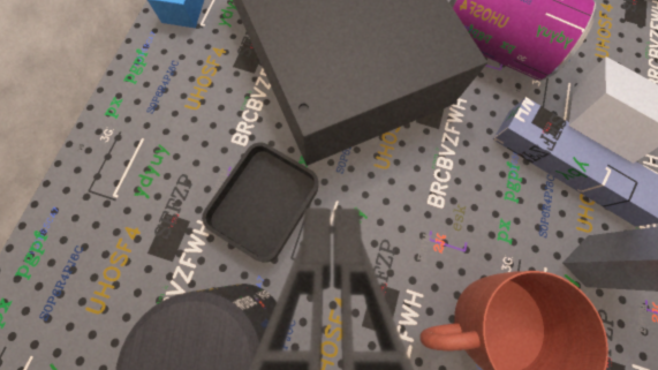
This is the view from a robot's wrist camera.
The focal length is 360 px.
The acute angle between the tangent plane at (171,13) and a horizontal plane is 90°.
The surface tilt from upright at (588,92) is 0°.
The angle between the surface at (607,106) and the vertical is 26°.
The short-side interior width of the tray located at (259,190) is 6 cm.
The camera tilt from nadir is 13°.
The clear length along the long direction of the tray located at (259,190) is 8 cm.
